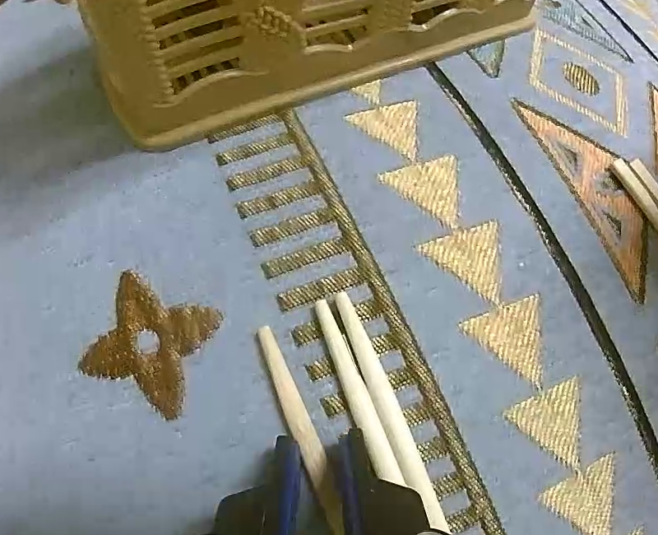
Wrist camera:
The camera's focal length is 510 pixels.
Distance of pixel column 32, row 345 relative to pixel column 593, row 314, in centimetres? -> Around 17.7cm
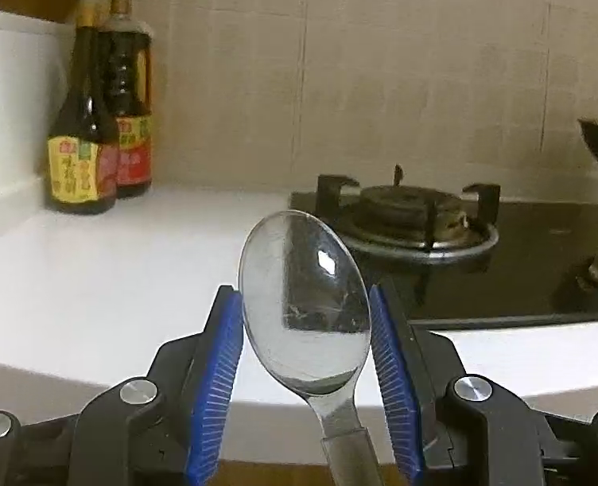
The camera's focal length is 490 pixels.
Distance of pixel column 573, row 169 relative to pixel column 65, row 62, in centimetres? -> Around 92.0cm
